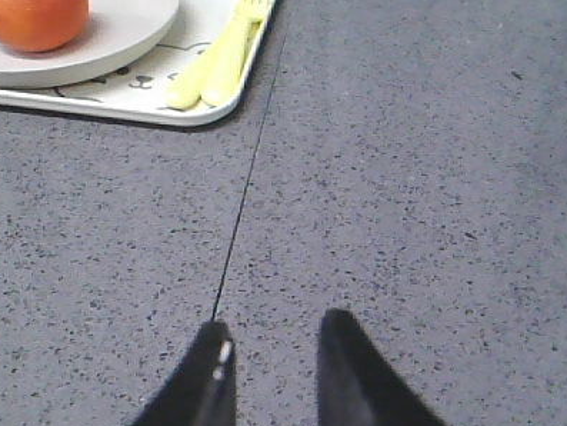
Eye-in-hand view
**Question:** At what distance from the camera does the spot at (510,218) appear? Roughly is fine. Write numbers in words.
**Answer:** Thirty-nine centimetres.

**Question:** what depth is the spot at (52,378) at
Roughly is fine. Write numbers in words.
**Answer:** Thirty centimetres.

**Question:** Quick one: depth of the spot at (397,359)? Roughly is fine. Write numbers in words.
**Answer:** Thirty-two centimetres.

**Question:** Compute the depth difference, the spot at (240,33) minus the spot at (329,289). Roughly is fine. Write numbers in words.
**Answer:** Sixteen centimetres.

**Question:** Could you estimate how far the spot at (146,306) is from the camera? Roughly is fine. Write numbers in words.
**Answer:** Thirty-three centimetres.

**Question:** What distance is the spot at (473,305) from the camera at? Roughly is fine. Write numbers in words.
**Answer:** Thirty-four centimetres.

